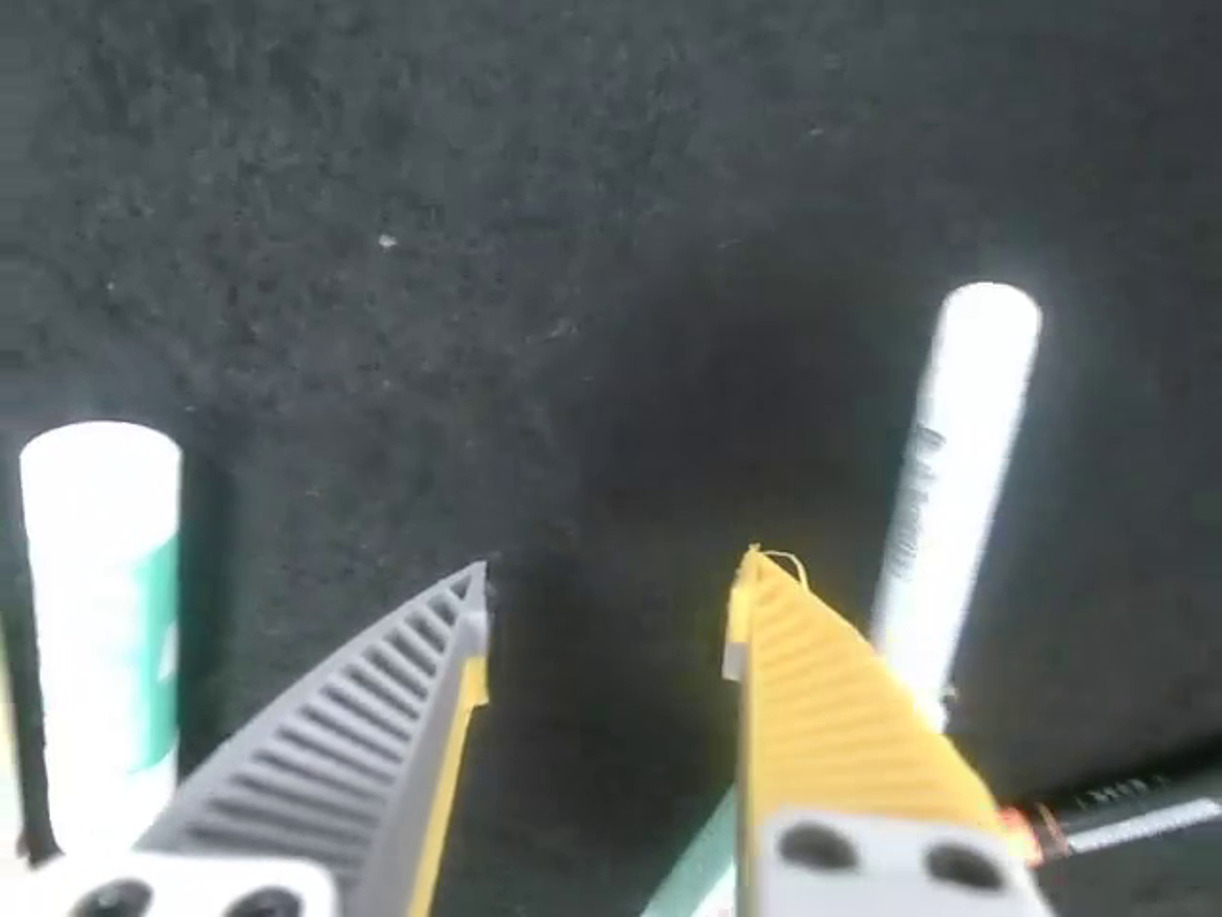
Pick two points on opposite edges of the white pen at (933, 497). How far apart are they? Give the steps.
True size ≈ 1.6 cm
Edge pixels: (900, 489), (994, 513)
Size in pixels = √((994 − 900)² + (513 − 489)²) = 97 px
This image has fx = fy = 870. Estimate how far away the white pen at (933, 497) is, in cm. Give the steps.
Depth = focal length × true size / size in pixels = 870 × 1.6 / 97 = 14.4 cm
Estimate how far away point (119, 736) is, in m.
0.14
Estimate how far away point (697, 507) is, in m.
0.15
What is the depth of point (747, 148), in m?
0.12
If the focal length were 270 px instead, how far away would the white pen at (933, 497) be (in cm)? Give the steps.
Depth = focal length × true size / size in pixels = 270 × 1.6 / 97 = 4.5 cm
